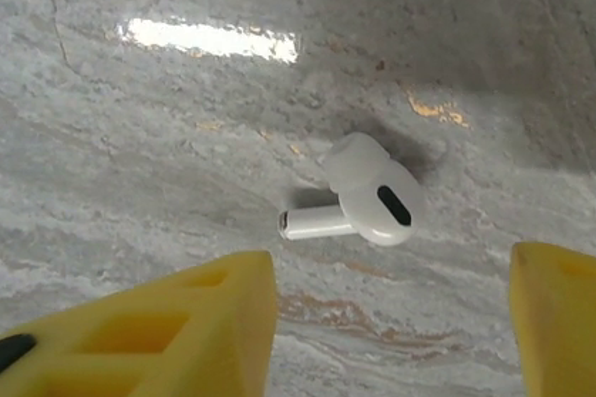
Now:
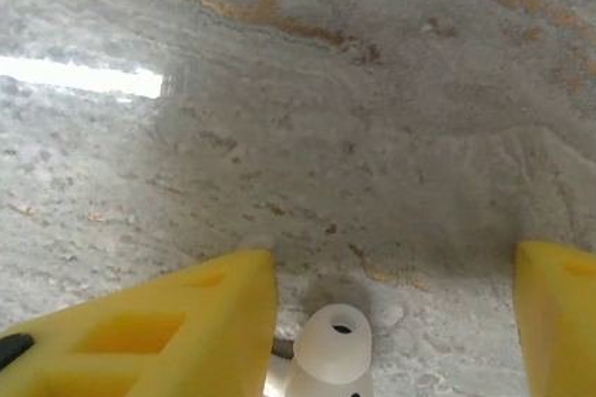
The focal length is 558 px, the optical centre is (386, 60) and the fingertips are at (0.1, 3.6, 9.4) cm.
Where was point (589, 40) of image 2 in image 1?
out of view
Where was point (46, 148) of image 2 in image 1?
out of view
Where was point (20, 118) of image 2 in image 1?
out of view
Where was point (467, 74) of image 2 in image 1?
out of view
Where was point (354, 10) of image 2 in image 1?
out of view
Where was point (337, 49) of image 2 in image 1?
out of view
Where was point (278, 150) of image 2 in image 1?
out of view
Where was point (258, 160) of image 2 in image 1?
[317, 1]
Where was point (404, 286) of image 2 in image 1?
[445, 122]
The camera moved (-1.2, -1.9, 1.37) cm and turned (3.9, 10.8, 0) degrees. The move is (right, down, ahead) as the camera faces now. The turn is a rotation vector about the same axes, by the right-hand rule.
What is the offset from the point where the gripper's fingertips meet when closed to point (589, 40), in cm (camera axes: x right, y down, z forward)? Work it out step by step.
Match in image 1: out of view, so can't triangulate
Estimated depth ≈ 7.8 cm
Right of the camera = (x - centre x) × depth / focal length = (589 - 386) × 7.8 / 558 = 2.8 cm
Down from the camera = (y - centre y) × depth / focal length = (40 - 60) × 7.8 / 558 = -0.3 cm
From the fingertips = (right, down, depth) - fingertips = (2.8, -0.3, 7.8) - (0.1, 3.6, 9.4) = (2.7, -3.9, -1.6) cm
Between the fingers? no
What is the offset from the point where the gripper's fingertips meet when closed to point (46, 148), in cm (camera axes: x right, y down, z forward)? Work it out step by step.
Match in image 1: out of view, so can't triangulate
Estimated depth ≈ 8.3 cm
Right of the camera = (x - centre x) × depth / focal length = (46 - 386) × 8.3 / 558 = -5.1 cm
Down from the camera = (y - centre y) × depth / focal length = (148 - 60) × 8.3 / 558 = 1.3 cm
From the fingertips = (right, down, depth) - fingertips = (-5.1, 1.3, 8.3) - (0.1, 3.6, 9.4) = (-5.2, -2.3, -1.1) cm
Between the fingers? no
